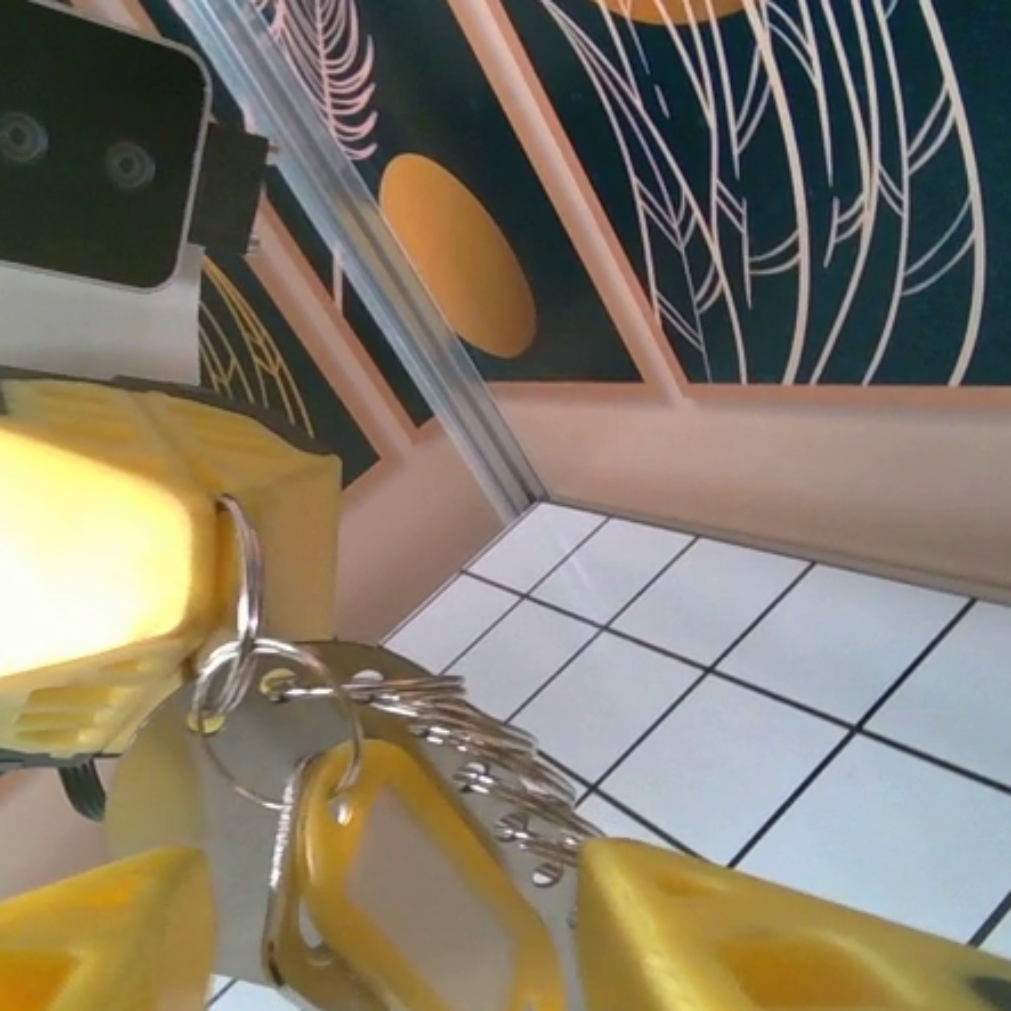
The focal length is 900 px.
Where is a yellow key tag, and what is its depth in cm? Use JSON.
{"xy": [407, 895], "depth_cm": 8.9}
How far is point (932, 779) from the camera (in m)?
0.40
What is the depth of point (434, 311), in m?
0.78
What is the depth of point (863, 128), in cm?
37.3
